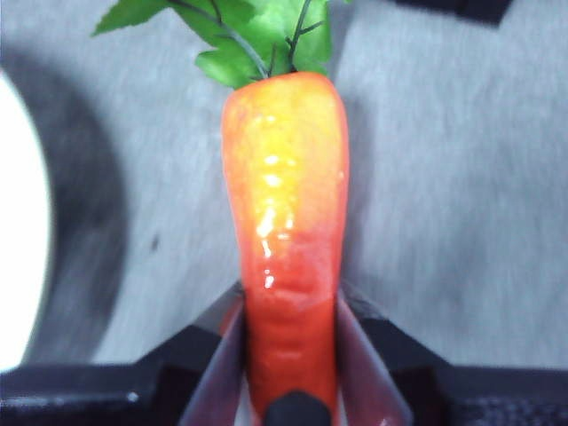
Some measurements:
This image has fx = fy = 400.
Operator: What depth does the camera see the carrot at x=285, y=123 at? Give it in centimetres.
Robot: The camera sees the carrot at x=285, y=123 at a depth of 11.1 cm.
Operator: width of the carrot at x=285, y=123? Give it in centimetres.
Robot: To fit around the carrot at x=285, y=123, the fingers should spread 2.9 cm.
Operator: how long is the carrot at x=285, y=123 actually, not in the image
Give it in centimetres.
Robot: Measured along its longest side, the carrot at x=285, y=123 is about 8.8 cm.
